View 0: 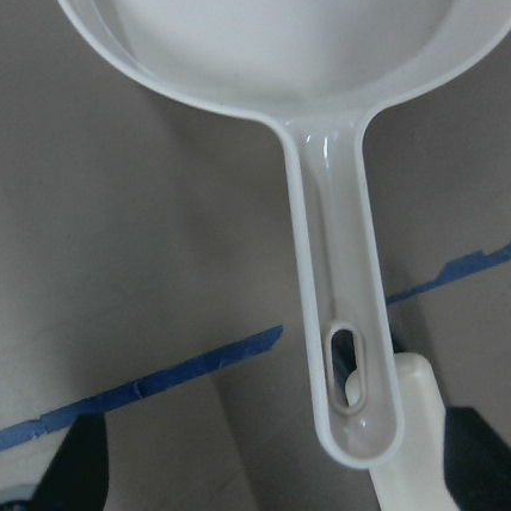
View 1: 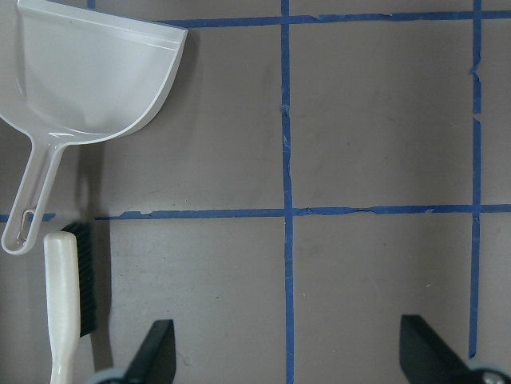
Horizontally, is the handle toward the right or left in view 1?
Left
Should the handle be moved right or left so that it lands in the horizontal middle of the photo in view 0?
Left
